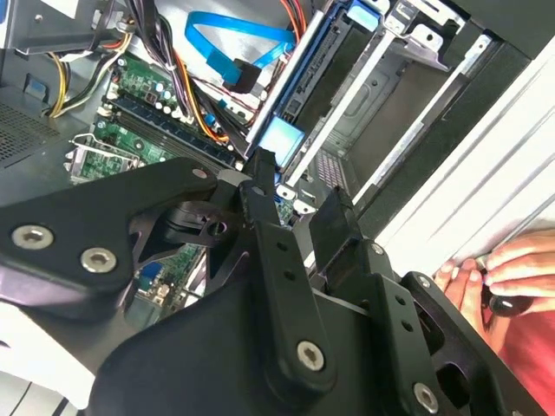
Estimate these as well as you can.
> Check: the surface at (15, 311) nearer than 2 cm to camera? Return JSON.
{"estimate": false}
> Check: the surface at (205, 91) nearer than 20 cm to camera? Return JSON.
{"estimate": false}
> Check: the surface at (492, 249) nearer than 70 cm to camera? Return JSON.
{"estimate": true}
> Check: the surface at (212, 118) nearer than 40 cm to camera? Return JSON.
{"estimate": true}
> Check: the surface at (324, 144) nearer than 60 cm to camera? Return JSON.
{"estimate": true}
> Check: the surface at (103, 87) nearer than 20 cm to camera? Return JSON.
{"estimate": false}
